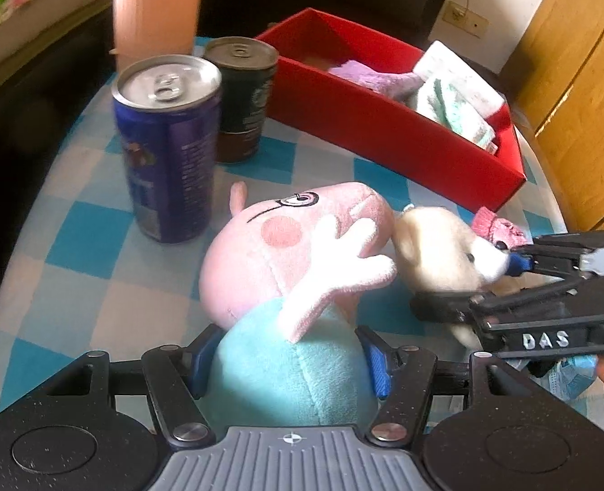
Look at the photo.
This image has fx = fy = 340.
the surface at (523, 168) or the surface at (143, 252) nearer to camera The surface at (143, 252)
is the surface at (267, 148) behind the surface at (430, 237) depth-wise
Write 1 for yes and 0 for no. 1
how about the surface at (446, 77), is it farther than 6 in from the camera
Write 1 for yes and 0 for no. 1
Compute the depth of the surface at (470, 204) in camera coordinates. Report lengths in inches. 12.0 in
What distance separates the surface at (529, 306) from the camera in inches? 5.1 in
